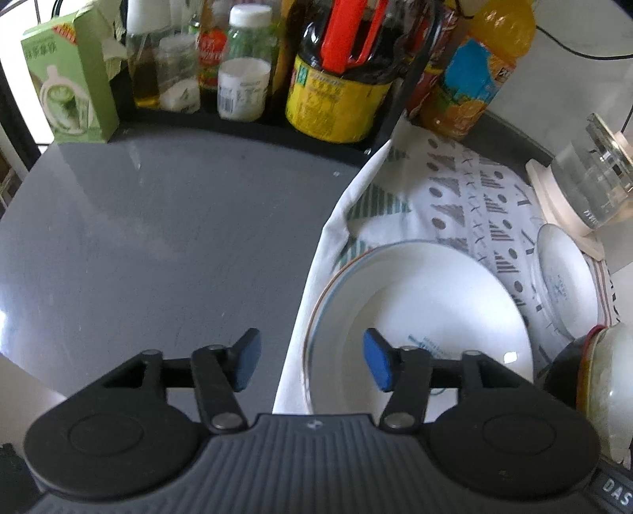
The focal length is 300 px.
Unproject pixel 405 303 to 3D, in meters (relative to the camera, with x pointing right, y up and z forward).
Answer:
(0.076, -0.032, 0.232)

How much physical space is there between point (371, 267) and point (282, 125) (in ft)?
0.61

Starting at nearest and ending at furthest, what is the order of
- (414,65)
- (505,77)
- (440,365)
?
(440,365) < (414,65) < (505,77)

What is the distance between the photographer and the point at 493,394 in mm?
62

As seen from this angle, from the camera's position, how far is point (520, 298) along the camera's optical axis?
10.81 inches

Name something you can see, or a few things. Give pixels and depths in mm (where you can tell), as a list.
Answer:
- patterned cloth (467, 198): 323 mm
- white plate (427, 316): 232 mm
- small white dish (566, 281): 310 mm
- green carton (67, 79)
- grey counter (158, 237): 227 mm

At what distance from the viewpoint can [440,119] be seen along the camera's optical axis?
34.8 cm

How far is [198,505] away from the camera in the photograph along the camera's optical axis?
34 millimetres

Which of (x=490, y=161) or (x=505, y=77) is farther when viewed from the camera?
(x=490, y=161)

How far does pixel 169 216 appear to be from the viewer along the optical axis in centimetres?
23.7

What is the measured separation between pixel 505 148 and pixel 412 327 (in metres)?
0.39

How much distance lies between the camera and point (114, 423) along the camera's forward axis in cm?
4.9

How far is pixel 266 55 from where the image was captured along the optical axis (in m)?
0.24

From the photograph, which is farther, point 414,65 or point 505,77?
point 505,77

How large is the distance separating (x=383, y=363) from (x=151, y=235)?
21.5 cm

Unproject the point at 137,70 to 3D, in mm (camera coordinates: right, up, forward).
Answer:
(-190, 211, 227)

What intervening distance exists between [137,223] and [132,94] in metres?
0.18

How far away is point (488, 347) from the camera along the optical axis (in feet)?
0.73
